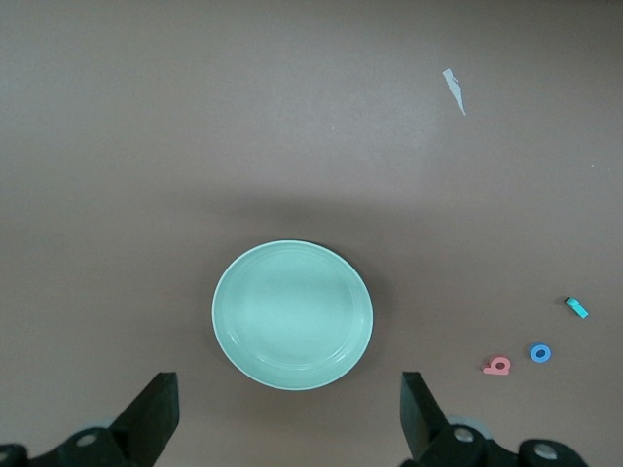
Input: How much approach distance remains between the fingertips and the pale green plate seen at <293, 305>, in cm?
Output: 31.5
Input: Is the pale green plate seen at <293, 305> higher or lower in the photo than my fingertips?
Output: higher
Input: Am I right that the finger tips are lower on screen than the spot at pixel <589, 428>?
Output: no
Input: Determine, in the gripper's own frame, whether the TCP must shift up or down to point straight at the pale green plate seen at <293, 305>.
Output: down
